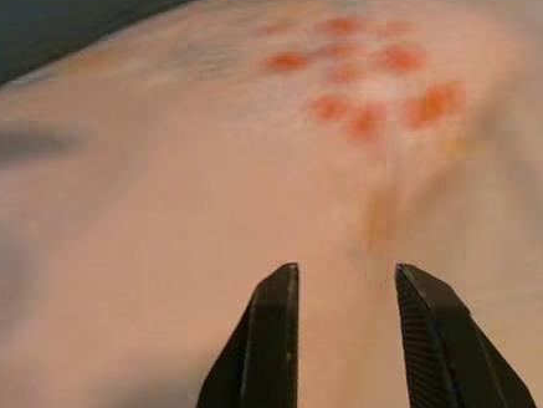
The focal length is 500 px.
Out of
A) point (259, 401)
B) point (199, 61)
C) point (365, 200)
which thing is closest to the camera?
point (259, 401)

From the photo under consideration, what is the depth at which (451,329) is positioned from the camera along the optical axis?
3.19 inches

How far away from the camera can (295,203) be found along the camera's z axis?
286 millimetres

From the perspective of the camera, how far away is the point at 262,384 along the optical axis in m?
0.073

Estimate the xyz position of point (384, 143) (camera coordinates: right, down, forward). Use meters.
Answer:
(0.075, -0.040, 0.333)

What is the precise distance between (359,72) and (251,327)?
321 millimetres

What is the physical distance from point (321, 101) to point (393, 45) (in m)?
0.108

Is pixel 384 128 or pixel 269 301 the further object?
pixel 384 128

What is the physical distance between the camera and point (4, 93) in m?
0.377

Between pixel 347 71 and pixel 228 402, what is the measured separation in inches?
13.19

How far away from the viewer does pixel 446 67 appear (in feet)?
1.318

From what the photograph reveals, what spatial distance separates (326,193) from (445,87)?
0.530 ft

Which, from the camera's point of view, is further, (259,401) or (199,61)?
(199,61)

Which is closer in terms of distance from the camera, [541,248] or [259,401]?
[259,401]

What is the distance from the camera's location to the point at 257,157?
0.305 m

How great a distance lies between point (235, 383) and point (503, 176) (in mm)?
418

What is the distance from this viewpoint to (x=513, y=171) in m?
0.439

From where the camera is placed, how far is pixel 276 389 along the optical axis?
0.072 m

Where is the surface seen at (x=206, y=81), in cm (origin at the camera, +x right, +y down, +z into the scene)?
(-4.6, -8.7, 36.7)

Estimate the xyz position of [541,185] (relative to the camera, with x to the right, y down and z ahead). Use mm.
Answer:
(239, -16, 433)

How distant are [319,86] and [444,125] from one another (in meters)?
0.101

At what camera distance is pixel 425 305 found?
0.288 ft

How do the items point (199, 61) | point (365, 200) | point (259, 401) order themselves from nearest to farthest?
point (259, 401) < point (365, 200) < point (199, 61)
